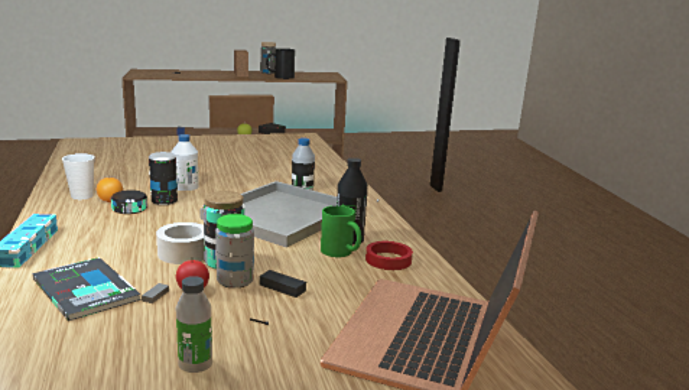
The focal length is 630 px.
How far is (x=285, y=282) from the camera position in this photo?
3.746 ft

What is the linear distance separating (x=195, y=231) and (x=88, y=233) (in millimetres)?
255

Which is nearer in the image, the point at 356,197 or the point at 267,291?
the point at 267,291

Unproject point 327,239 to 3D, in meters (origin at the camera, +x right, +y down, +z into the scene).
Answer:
(-0.036, 0.091, 1.303)

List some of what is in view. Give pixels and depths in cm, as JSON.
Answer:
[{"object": "can", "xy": [163, 178], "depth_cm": 151.3}, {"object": "mug", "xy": [338, 231], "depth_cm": 129.0}, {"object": "jar", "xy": [234, 250], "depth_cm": 112.0}]

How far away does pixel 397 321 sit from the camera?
3.451ft

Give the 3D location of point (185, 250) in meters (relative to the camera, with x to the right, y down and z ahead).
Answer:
(-0.313, 0.110, 1.225)

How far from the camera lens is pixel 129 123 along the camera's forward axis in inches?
99.97

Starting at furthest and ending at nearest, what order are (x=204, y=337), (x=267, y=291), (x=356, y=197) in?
(x=356, y=197) > (x=267, y=291) > (x=204, y=337)

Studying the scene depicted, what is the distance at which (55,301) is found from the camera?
3.419 feet

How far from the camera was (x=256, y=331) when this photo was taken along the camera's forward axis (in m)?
1.01

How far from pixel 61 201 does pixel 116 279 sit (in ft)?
1.67

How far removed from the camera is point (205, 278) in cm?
111.2

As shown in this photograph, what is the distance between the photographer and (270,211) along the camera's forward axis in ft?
5.04

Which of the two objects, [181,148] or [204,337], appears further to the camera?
[181,148]

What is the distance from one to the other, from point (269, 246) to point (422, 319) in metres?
0.42

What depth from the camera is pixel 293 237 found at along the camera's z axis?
1357 mm

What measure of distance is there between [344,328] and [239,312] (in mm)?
188
